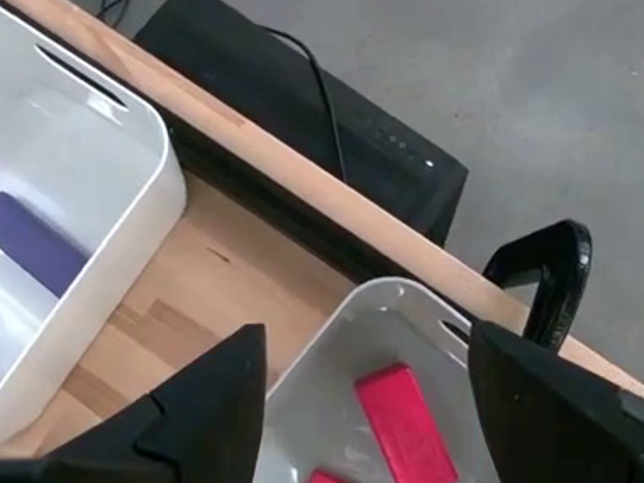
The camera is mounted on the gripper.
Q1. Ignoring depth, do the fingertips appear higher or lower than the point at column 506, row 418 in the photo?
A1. higher

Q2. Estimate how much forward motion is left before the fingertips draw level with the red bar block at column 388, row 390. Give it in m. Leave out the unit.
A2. 0.139

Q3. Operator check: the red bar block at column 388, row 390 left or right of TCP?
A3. right

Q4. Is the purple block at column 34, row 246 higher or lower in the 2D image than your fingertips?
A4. higher

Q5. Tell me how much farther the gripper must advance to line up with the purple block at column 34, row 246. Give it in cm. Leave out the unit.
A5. 18.2

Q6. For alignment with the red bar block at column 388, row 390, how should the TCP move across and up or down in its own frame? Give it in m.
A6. right: 0.022, down: 0.107

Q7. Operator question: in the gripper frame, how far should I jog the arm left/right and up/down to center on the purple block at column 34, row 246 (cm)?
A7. left: 16.7, down: 4.6

